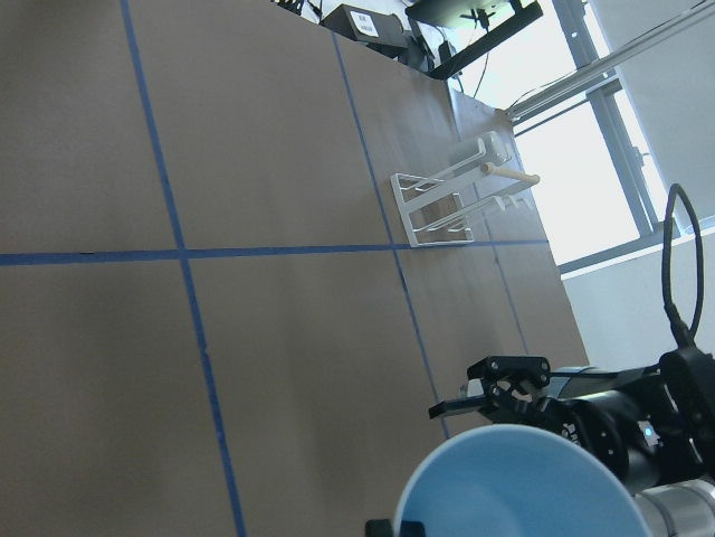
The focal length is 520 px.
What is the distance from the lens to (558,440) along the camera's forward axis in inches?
8.13

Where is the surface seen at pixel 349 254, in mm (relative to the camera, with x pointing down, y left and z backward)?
(-25, 13, -753)

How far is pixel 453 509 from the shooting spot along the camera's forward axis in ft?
0.726

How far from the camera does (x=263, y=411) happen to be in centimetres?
55.4

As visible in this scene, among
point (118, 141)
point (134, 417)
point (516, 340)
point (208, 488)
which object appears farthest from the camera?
point (516, 340)

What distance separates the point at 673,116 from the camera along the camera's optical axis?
229.0 cm

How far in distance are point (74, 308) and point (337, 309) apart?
1.103 feet

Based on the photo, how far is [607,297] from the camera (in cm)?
249.0

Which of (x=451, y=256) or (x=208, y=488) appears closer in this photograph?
(x=208, y=488)

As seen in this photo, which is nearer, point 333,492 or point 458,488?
point 458,488

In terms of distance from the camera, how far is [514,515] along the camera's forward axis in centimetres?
22.6

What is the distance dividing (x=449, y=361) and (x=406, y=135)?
439 millimetres

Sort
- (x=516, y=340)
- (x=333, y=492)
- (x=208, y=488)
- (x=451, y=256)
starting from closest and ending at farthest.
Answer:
(x=208, y=488) → (x=333, y=492) → (x=451, y=256) → (x=516, y=340)

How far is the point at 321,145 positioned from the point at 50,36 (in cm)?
37.5

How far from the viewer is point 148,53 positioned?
0.584 m

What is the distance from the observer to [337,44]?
0.915 metres

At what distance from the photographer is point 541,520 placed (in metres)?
0.220

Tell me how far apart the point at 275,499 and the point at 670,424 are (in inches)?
14.55

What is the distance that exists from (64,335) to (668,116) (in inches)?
101.72

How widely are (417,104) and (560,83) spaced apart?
56.0 centimetres

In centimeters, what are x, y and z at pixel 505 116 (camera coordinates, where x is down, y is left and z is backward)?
(-45.4, -43.3, -152.7)

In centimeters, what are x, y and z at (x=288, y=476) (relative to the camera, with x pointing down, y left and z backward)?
(21.7, 7.4, -55.3)

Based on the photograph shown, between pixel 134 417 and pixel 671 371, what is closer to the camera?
pixel 671 371
